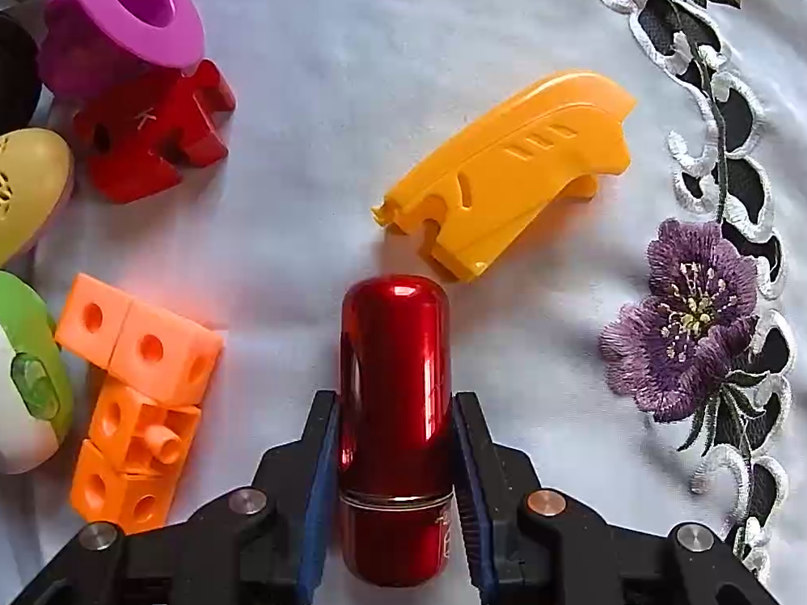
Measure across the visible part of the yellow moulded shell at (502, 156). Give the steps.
Actual size ≈ 2.7 cm
Edges: (476, 118), (541, 212)
Size in the image = sqrt((541 - 476)^2 + (212 - 118)^2) = 114 px
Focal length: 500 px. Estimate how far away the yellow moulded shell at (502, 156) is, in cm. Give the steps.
Distance = focal length * actual size / size in the image = 500 * 2.7 / 114 = 11.8 cm
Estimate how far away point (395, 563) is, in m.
0.100
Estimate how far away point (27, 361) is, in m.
0.088
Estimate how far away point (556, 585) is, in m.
0.056
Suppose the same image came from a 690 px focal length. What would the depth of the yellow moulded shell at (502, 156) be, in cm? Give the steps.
Distance = focal length * actual size / size in the image = 690 * 2.7 / 114 = 16.3 cm
